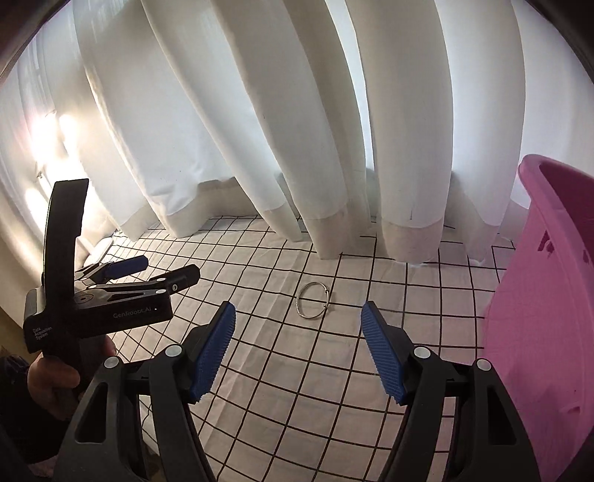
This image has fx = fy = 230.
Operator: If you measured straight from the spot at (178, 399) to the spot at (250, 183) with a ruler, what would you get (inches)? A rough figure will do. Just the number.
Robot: 11
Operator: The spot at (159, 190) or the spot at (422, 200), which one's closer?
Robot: spot at (422, 200)
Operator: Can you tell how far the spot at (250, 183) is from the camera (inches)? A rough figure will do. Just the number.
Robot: 11
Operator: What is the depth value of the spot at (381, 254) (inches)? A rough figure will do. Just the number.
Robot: 12
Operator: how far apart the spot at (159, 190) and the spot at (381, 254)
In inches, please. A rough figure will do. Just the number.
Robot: 16
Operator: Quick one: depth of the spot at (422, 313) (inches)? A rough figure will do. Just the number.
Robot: 9
